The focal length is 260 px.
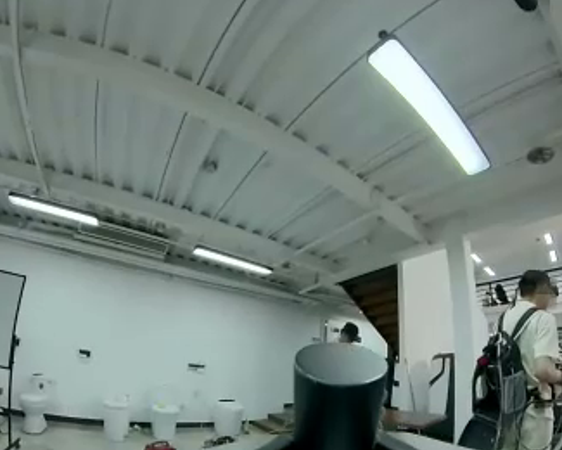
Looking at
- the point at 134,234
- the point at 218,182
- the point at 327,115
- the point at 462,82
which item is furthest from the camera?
the point at 134,234

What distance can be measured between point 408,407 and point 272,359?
3015 mm

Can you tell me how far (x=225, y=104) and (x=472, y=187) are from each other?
7.860ft

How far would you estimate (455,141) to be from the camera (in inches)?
61.91

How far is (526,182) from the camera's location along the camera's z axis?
2.04 meters

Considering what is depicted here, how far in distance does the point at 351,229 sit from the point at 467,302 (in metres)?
1.73

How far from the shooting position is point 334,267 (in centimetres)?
434.8

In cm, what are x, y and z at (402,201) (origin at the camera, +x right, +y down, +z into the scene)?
(129.7, -30.6, 273.7)

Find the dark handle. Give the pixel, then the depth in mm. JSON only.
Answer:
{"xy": [341, 421], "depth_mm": 65}

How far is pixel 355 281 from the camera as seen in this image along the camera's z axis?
4.53 meters

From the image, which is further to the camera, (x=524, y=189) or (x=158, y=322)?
(x=158, y=322)

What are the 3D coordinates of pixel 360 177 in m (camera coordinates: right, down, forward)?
(0.764, -0.492, 2.582)

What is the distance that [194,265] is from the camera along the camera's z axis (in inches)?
190.36

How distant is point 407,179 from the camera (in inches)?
97.14

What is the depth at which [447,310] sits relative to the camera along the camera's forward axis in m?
3.16

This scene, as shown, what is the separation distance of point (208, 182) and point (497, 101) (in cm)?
272.0

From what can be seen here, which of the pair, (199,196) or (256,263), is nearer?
(199,196)

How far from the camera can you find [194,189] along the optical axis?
3.09m
